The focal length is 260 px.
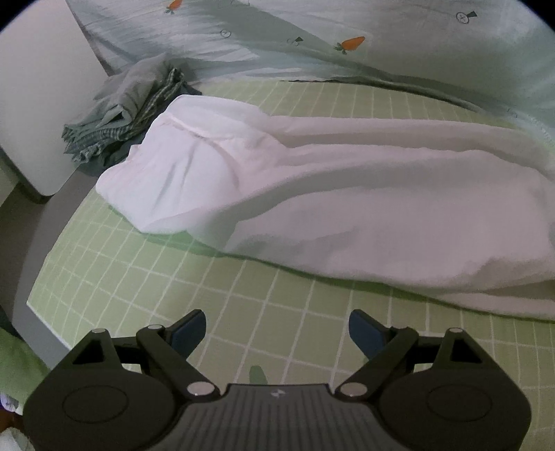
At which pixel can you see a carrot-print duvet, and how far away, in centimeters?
(347, 45), 40.1 centimeters

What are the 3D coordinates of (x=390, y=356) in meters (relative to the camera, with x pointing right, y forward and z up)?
(0.037, 0.073, -0.036)

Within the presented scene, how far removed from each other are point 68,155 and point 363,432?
73.7cm

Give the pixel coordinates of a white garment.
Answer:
(312, 194)

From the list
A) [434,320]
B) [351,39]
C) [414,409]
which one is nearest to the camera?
[414,409]

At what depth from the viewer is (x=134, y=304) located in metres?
0.26

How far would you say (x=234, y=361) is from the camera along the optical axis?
214mm

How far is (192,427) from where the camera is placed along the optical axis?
0.04m

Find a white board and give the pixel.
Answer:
(41, 97)

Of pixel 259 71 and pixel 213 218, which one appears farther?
pixel 259 71

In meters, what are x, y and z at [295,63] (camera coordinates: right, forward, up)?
(0.045, 0.508, 0.443)

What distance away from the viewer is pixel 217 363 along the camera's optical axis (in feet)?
0.70

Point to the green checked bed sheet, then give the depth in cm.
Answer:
[215,305], 24.7 cm

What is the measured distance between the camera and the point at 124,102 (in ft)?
1.17

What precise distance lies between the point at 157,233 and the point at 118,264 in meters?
0.08

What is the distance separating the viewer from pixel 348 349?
8.08 inches

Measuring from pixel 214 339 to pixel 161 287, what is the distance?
3.62 inches

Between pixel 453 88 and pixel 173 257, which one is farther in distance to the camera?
pixel 453 88

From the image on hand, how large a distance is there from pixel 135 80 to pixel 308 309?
52.8cm

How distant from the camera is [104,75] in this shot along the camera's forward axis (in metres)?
0.49

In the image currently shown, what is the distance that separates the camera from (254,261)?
267 mm
